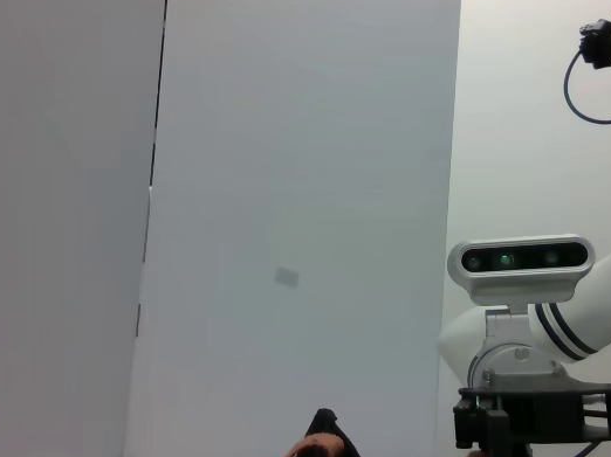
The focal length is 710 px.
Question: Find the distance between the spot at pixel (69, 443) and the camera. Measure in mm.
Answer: roughly 835 millimetres

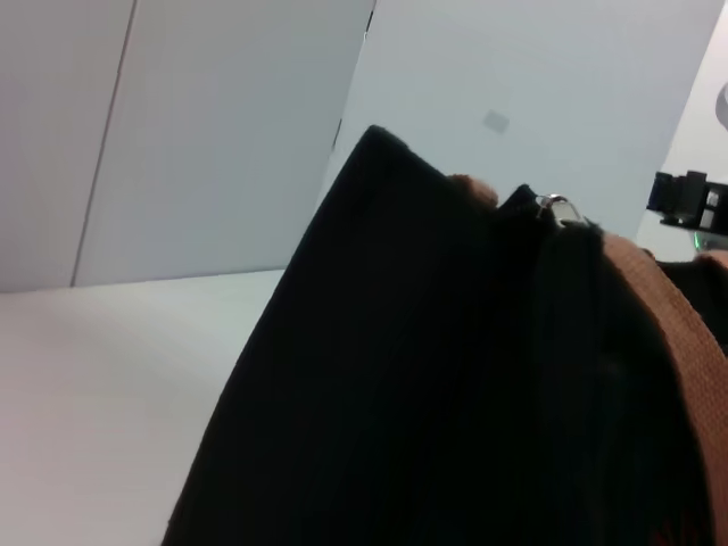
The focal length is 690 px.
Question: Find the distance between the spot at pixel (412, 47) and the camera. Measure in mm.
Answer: roughly 909 millimetres

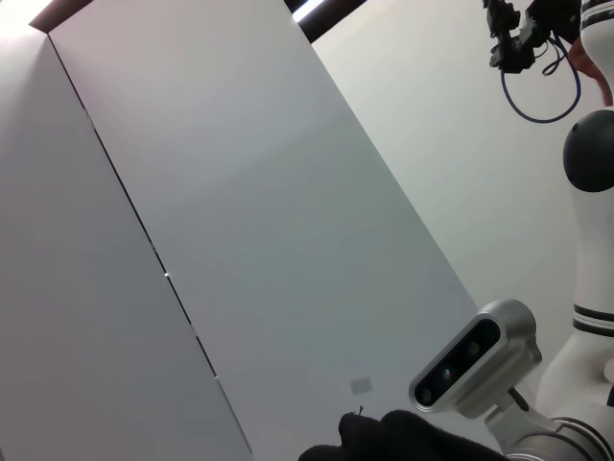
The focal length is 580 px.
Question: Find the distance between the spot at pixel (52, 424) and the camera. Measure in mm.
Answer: roughly 620 millimetres

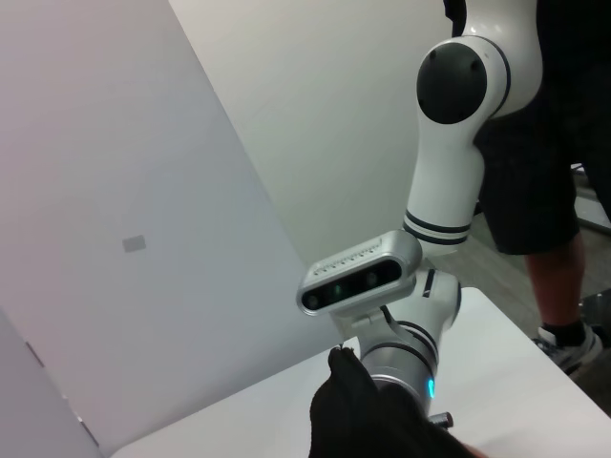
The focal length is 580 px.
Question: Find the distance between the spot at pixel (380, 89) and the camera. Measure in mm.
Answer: roughly 2169 millimetres

